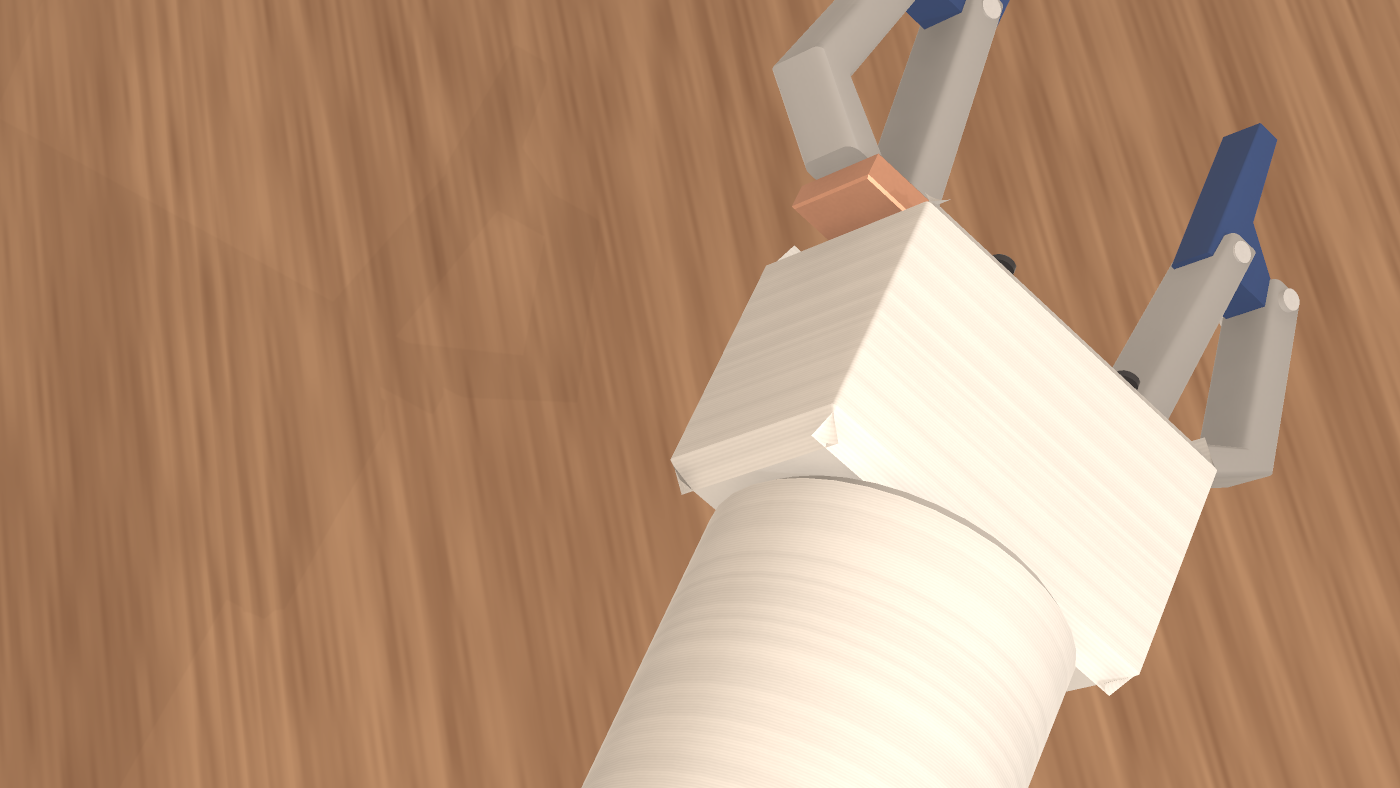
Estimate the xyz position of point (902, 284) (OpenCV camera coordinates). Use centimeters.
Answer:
(3.5, -1.9, 56.6)

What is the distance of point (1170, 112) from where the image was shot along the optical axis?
91.2cm

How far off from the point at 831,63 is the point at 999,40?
1.131 ft

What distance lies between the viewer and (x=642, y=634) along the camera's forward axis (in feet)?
2.688

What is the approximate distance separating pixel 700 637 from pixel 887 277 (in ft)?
0.234

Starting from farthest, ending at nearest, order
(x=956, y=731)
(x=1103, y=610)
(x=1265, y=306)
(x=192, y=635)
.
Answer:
1. (x=192, y=635)
2. (x=1265, y=306)
3. (x=1103, y=610)
4. (x=956, y=731)

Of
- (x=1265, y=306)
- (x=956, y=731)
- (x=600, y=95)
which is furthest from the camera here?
(x=600, y=95)

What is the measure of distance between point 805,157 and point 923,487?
0.238 feet

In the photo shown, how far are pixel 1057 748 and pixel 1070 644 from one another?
243mm

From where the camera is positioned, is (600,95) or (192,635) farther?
(600,95)

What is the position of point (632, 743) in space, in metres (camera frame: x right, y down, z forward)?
(-0.011, 0.057, 0.537)

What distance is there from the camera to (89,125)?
2.981ft

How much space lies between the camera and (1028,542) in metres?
0.571

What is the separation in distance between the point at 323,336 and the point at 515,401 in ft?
0.180

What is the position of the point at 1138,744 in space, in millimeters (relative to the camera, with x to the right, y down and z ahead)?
(106, 85, 802)

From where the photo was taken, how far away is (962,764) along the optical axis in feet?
1.756

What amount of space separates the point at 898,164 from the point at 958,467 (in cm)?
6.6

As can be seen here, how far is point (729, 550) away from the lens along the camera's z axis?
0.557 meters

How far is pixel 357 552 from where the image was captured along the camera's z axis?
832 millimetres

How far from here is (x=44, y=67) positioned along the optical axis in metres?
0.920

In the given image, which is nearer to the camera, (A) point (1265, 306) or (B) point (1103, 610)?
(B) point (1103, 610)

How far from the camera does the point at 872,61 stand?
0.922 m
